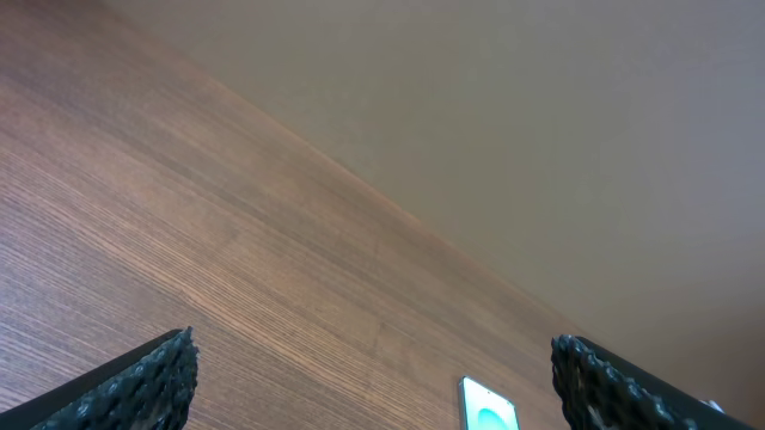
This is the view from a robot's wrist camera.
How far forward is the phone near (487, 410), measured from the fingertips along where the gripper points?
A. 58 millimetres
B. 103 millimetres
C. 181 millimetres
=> C
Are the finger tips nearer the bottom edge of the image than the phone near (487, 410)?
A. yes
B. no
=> B
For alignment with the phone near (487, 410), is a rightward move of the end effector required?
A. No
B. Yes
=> B
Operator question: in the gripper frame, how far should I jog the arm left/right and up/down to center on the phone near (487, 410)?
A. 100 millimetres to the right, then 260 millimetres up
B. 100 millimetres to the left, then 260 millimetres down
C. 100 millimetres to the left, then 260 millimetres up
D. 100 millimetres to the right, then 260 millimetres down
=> D
